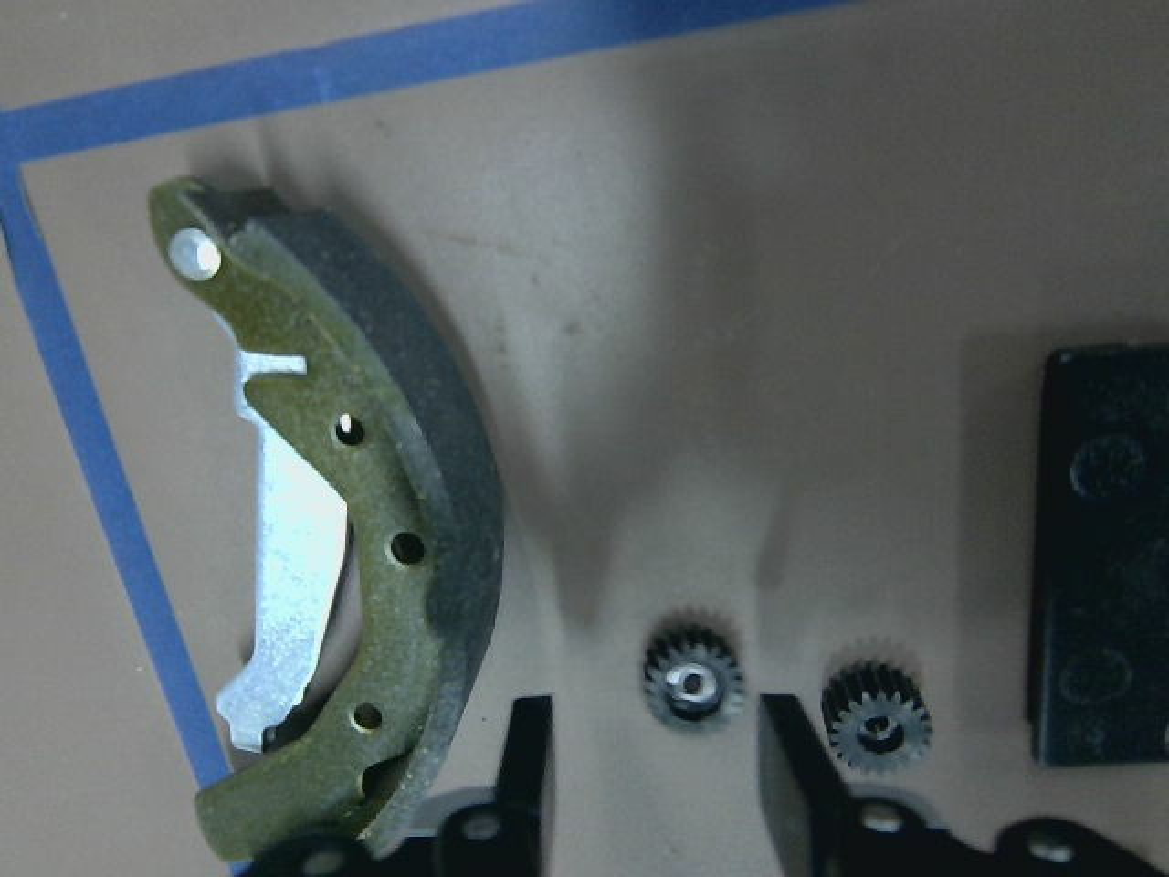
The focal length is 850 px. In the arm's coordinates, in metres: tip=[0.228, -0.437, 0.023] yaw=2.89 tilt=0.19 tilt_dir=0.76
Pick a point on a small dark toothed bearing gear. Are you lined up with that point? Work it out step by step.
Small dark toothed bearing gear: at (691, 676)
Where the gripper would land: (659, 665)
Gap right in the image ≈ 0.007 m
Gap up in the image ≈ -0.003 m
Image right, in the arm's axes = (cos(yaw), sin(yaw)) = (cos(2.89), sin(2.89)) = (-0.969, 0.249)
Image up, in the arm's axes = (-sin(yaw), cos(yaw)) = (-0.249, -0.969)
Move = gap right × image right + gap up × image up = 0.007 × (-0.969, 0.249) + (-0.003) × (-0.249, -0.969) = (-0.006, 0.005) m
New position = tip + move = (0.228, -0.437) + (-0.006, 0.005) = (0.222, -0.432) m
Distance to move = √((-0.006)² + 0.005²) = 0.008 m
Lined up (within 0.02 m)? 0.008 < 0.02, so yes
